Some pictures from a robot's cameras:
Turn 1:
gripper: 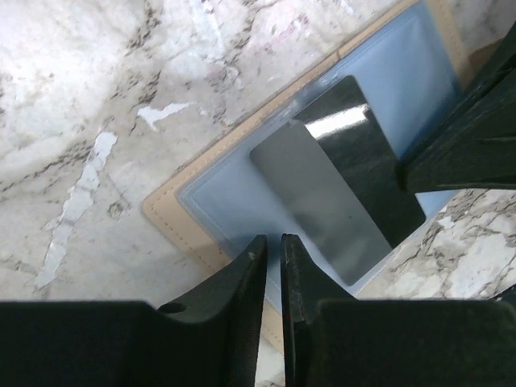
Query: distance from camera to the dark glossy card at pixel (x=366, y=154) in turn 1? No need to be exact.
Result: Approx. 15 cm.
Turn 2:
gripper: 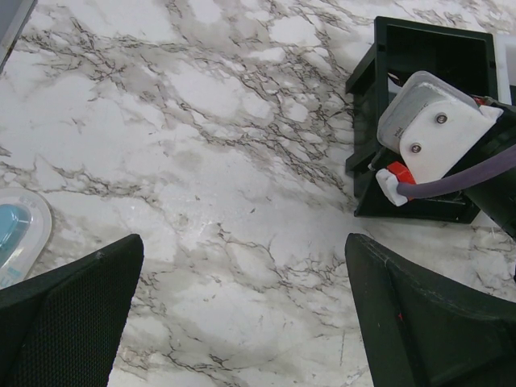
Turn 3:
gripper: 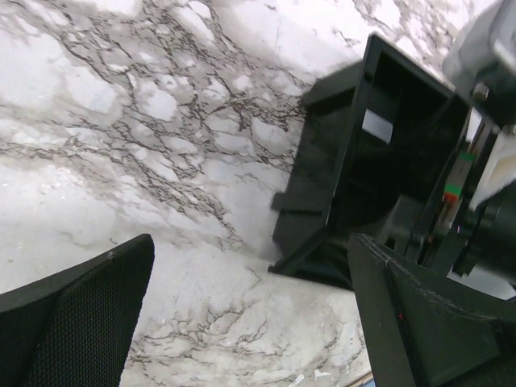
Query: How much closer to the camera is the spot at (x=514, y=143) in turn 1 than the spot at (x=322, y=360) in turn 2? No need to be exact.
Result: 19 cm.
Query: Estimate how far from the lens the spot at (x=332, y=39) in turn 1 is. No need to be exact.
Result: Approx. 15 cm.
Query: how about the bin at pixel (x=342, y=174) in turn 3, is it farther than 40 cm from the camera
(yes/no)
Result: No.
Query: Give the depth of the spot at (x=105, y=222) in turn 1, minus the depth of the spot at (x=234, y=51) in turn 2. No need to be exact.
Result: -24 cm.
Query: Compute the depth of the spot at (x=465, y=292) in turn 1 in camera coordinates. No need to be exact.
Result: Approx. 21 cm.
